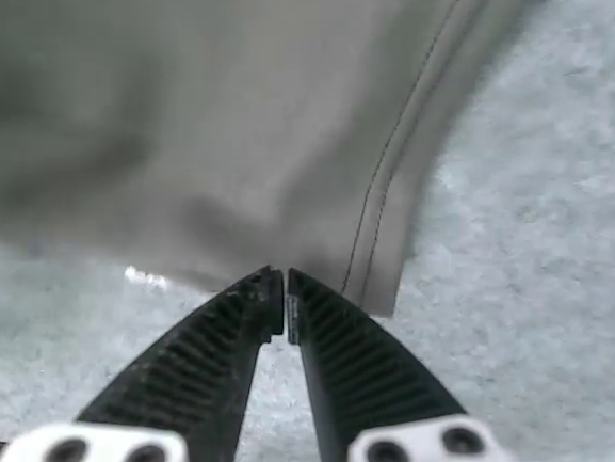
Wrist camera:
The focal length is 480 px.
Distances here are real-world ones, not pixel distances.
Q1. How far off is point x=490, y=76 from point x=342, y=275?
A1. 88 millimeters.

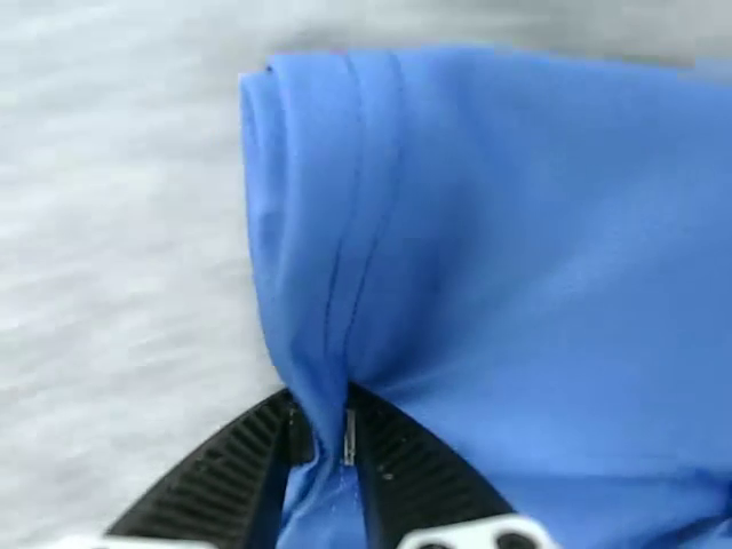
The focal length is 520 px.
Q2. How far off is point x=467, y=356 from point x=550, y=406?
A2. 24 millimeters.

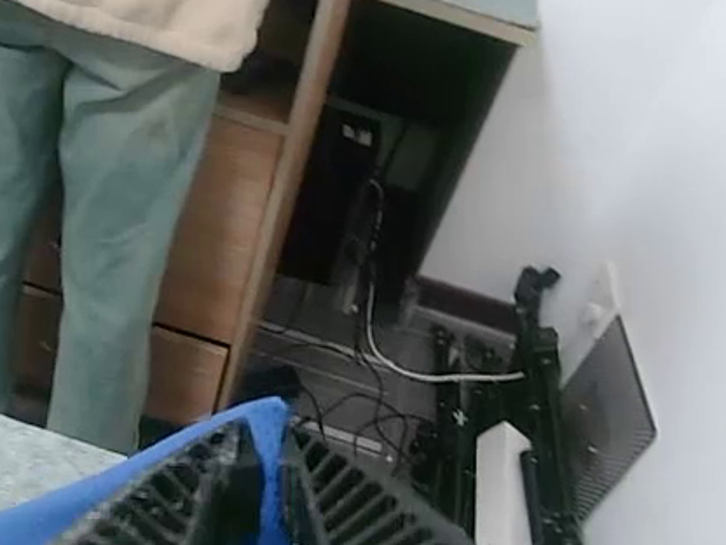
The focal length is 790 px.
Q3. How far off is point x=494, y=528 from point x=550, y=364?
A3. 350 millimeters.

